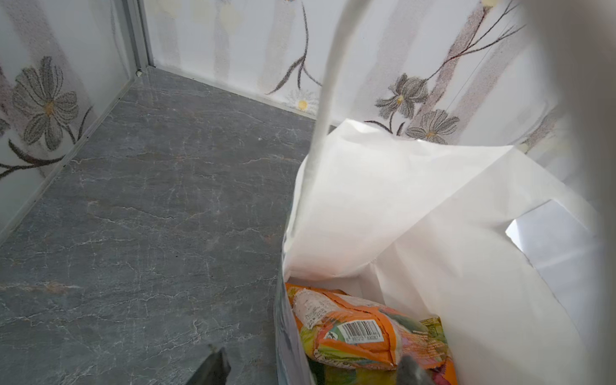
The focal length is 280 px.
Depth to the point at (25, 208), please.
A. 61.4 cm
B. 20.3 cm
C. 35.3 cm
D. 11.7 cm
C.
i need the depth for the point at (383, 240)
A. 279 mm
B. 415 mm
A.
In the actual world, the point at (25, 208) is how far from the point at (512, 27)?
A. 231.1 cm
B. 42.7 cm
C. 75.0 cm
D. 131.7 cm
C.
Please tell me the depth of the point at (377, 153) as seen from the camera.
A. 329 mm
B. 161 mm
B.
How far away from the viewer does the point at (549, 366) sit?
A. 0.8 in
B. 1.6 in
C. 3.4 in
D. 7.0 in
D.
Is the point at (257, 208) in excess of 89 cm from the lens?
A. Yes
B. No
B.
